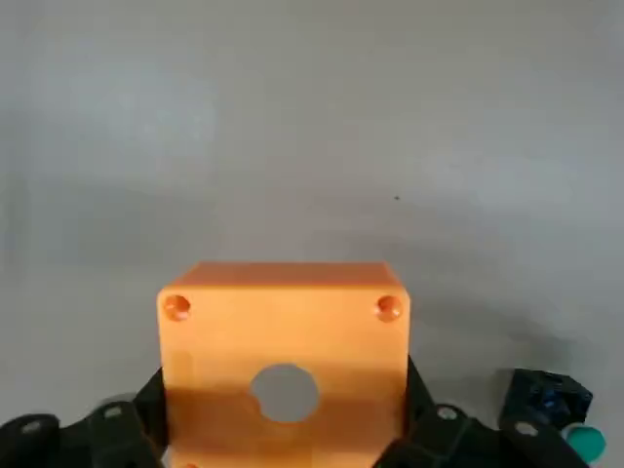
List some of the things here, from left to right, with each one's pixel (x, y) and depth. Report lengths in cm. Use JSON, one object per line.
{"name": "black plastic cube", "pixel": [559, 401], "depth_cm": 39.0}
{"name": "teal round cap", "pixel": [588, 442], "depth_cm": 35.5}

